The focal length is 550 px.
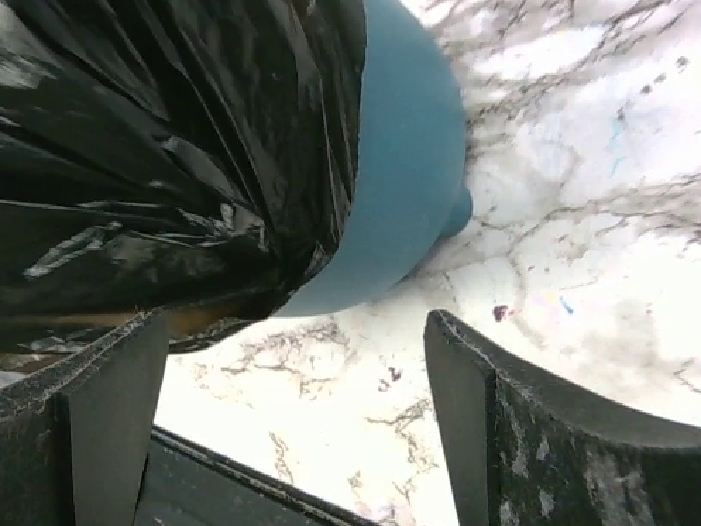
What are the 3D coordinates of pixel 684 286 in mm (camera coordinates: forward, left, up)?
(268, -156, -11)

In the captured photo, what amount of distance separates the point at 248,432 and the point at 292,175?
0.293 meters

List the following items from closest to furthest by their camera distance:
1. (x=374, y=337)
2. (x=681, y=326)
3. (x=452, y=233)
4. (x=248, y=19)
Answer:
(x=248, y=19) → (x=681, y=326) → (x=452, y=233) → (x=374, y=337)

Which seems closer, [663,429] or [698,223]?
[663,429]

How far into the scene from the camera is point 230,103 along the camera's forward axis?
16.0cm

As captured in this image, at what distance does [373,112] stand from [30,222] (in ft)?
0.455

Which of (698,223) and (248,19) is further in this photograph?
(698,223)

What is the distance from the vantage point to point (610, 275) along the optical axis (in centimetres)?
28.8

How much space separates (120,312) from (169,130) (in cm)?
6.3

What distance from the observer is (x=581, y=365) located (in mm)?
290

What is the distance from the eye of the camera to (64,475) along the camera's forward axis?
8.8cm

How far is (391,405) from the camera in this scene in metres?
0.354

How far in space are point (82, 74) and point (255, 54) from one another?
5.2cm

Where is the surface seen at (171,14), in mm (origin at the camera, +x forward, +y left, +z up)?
(140, 47, 65)

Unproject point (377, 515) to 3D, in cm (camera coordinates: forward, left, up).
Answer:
(34.9, -1.6, -15.8)

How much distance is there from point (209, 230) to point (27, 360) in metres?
0.084

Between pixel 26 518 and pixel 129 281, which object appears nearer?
pixel 26 518

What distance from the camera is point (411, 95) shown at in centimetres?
25.3

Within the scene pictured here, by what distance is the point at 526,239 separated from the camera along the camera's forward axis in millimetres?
316

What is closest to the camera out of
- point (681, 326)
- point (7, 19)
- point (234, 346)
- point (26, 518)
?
point (26, 518)

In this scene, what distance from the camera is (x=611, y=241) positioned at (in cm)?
28.9

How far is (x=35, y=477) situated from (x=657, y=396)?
0.888 feet

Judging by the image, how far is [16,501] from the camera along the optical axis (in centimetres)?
7.4
